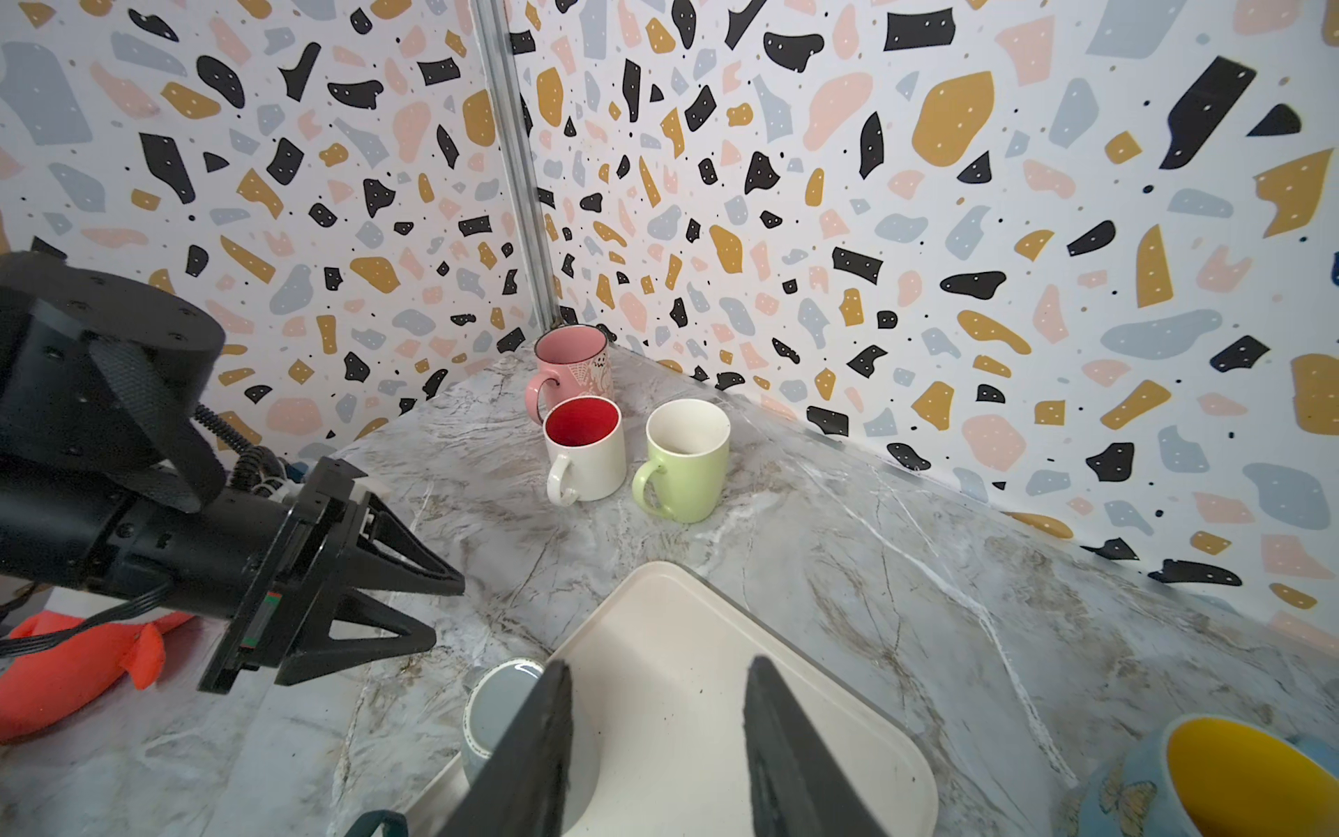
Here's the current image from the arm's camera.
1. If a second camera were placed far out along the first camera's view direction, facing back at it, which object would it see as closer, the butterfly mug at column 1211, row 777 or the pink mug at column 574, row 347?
The pink mug.
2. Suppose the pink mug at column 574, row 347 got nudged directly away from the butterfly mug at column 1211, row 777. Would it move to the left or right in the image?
Left.
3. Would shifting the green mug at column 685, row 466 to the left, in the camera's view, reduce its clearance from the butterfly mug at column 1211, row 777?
No.
